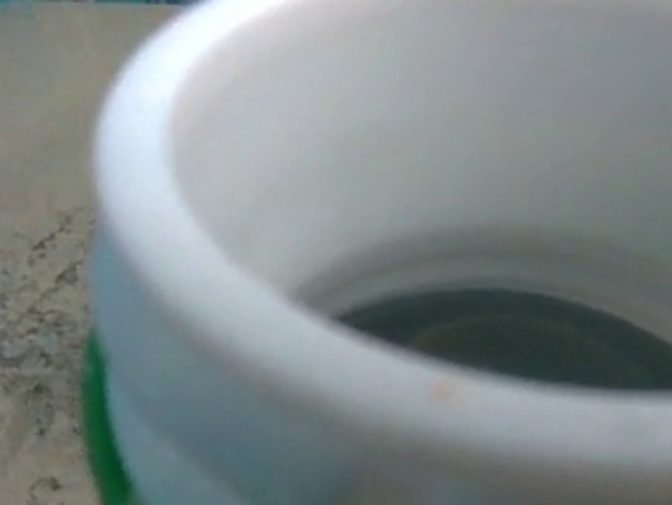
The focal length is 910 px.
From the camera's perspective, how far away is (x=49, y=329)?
38.4cm

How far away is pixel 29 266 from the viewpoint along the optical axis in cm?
42.7

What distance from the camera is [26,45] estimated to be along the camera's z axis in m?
0.677

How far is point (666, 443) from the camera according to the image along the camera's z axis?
0.042 m

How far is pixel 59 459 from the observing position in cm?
31.7

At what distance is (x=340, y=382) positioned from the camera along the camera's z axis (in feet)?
0.148

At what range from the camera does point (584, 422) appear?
4.3 cm

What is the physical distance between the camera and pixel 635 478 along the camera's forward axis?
0.139ft

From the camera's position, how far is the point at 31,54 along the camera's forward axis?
2.159 feet
